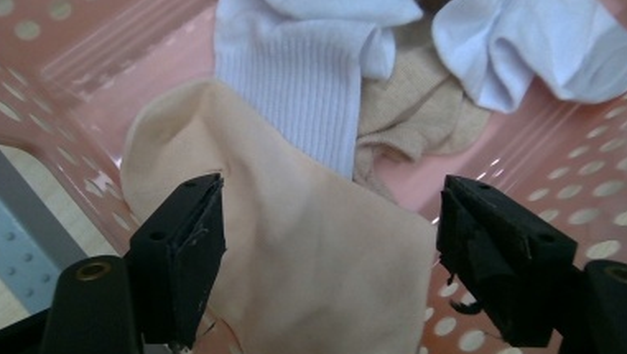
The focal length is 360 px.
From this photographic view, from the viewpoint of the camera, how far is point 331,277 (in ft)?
0.406

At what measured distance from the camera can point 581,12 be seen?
0.192 meters

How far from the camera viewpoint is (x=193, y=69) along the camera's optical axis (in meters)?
0.169

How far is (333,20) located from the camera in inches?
5.56

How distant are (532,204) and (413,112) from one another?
67mm

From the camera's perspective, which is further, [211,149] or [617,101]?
[617,101]

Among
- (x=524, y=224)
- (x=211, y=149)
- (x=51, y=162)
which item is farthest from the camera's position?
(x=211, y=149)

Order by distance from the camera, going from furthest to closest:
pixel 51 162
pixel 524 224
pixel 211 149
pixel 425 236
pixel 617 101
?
pixel 617 101 → pixel 211 149 → pixel 425 236 → pixel 51 162 → pixel 524 224

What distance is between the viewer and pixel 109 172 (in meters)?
0.149

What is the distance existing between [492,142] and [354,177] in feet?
0.273

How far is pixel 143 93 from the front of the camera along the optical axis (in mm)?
164

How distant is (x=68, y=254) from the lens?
0.267 feet

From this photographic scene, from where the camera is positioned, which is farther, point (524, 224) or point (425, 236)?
point (425, 236)

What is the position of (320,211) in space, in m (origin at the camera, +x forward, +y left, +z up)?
(0.135, -0.002, -0.013)

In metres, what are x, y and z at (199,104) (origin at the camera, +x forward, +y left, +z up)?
(0.154, 0.049, 0.031)

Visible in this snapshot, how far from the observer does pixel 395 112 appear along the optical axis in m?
0.156

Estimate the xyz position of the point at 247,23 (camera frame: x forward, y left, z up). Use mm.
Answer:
(162, 30, 69)

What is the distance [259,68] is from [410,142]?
0.075 m

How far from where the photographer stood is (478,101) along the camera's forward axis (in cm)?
17.6

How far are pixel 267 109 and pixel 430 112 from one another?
74 millimetres

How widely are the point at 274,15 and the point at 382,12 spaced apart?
1.82 inches

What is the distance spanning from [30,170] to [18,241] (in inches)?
4.00

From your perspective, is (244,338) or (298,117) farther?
(298,117)
